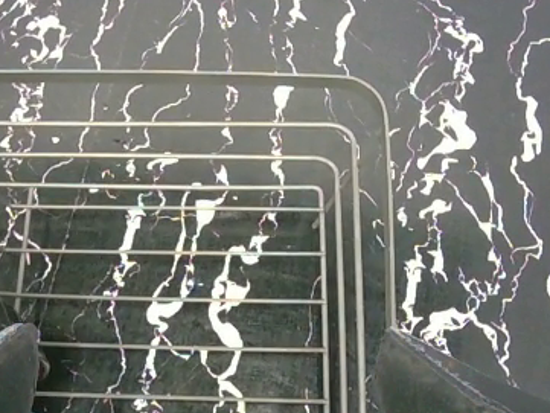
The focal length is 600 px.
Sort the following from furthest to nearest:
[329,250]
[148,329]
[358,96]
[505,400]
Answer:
1. [358,96]
2. [329,250]
3. [148,329]
4. [505,400]

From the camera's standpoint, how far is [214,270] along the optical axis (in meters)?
0.392

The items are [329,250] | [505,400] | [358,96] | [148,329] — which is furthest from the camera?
[358,96]

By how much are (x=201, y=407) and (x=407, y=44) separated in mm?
305

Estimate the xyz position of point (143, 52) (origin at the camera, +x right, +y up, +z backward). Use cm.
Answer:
(-10.0, 11.6, -45.4)

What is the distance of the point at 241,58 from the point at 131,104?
89mm

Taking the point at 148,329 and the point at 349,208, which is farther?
the point at 349,208

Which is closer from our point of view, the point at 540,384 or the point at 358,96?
the point at 540,384

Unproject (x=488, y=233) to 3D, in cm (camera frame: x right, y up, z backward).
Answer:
(14.2, -1.9, -41.7)

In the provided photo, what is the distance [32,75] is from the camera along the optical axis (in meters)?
0.440

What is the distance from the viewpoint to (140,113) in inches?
17.09

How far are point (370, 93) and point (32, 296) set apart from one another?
278 mm

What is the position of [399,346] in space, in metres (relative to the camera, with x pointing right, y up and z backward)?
(0.027, -0.031, -0.131)

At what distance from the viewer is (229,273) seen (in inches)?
15.43

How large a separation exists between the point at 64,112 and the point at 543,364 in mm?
366

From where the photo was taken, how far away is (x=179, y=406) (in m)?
0.356

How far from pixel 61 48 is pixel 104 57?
34 mm

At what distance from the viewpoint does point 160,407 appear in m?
0.355

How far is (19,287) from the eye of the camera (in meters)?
0.376

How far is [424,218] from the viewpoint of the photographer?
0.418 metres

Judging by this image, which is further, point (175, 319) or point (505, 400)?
point (175, 319)

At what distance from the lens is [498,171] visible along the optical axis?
436mm

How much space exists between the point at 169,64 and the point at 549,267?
300 mm
